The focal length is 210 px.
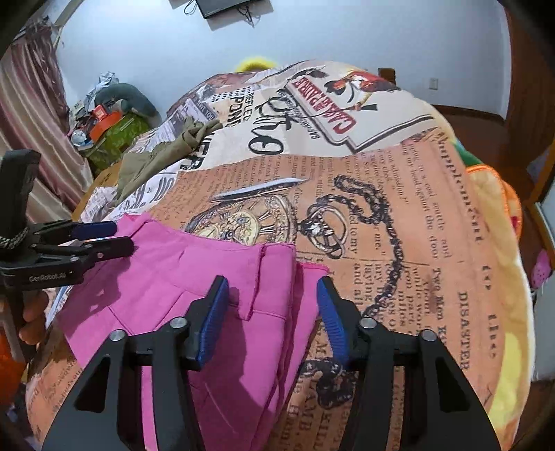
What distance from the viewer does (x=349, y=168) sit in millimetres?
233

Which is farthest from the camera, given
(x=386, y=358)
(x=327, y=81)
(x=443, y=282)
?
(x=327, y=81)

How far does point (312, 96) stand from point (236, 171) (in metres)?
0.242

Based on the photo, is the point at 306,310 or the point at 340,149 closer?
the point at 306,310

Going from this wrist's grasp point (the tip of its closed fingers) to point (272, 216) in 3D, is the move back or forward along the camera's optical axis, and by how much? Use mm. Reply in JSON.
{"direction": "forward", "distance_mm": 75}

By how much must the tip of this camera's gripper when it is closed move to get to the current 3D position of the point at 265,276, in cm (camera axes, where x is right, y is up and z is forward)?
(-0.5, 0.8, 0.4)

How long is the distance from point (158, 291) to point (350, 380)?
0.493ft

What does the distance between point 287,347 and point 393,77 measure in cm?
92.4

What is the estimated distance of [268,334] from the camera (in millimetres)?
108

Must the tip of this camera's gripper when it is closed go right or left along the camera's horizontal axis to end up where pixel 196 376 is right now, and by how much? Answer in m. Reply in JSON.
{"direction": "left", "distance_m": 0.040}

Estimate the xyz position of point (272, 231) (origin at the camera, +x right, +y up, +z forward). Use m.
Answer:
(0.000, -0.001, 0.191)

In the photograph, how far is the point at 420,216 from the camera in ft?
0.543

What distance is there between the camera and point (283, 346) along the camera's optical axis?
0.354 feet

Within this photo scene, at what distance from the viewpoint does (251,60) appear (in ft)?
3.497

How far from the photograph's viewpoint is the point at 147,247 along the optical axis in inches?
7.25

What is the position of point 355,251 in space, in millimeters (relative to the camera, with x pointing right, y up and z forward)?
(68, -17, 164)

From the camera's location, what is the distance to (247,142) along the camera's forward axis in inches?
12.29

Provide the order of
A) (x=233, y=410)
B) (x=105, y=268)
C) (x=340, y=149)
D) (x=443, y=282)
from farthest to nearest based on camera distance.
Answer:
(x=340, y=149) > (x=105, y=268) > (x=443, y=282) > (x=233, y=410)

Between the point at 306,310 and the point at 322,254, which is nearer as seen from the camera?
the point at 306,310

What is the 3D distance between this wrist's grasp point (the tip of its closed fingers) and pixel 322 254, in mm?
57

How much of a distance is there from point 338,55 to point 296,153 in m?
1.289

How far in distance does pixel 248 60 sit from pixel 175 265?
1451 millimetres

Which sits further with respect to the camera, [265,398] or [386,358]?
[265,398]

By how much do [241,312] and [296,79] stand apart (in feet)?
1.660

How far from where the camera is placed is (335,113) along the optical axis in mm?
305

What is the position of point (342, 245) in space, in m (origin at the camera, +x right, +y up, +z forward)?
(0.059, -0.012, 0.170)

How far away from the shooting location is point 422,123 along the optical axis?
0.210 m
